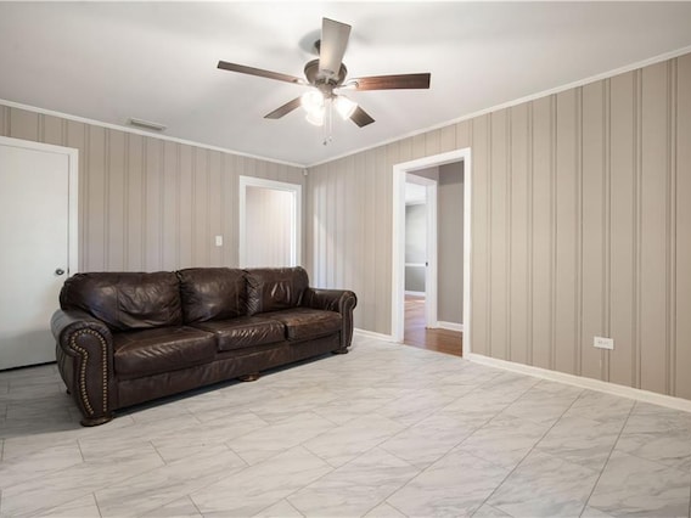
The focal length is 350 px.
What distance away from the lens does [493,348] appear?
3526 millimetres

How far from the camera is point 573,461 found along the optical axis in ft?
6.27

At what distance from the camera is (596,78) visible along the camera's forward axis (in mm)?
2887

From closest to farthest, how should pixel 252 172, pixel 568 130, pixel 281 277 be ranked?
pixel 568 130 < pixel 281 277 < pixel 252 172

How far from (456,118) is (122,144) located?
3703mm

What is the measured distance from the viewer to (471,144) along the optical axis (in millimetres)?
3688

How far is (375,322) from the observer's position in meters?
4.71

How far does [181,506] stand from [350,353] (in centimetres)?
258

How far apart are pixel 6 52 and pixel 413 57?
290 cm

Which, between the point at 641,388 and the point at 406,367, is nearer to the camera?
the point at 641,388

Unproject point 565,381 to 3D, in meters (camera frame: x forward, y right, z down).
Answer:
(3.06, 1.87, 1.04)

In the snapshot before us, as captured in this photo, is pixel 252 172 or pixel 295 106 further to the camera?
pixel 252 172

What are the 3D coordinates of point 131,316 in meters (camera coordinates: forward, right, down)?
(2.95, -1.81, 0.49)

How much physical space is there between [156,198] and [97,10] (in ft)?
8.00

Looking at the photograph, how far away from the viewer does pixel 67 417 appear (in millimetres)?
2344

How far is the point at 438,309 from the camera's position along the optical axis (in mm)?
5526

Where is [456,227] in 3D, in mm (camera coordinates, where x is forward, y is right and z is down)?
(5403, 1680, -469)

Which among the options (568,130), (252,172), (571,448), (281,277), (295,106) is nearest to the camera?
(571,448)

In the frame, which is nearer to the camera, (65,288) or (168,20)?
(168,20)

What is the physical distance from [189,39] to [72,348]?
2121 millimetres

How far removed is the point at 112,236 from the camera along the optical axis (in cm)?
390

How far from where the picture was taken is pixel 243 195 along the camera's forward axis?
5.00 meters

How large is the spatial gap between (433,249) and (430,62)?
3.23m
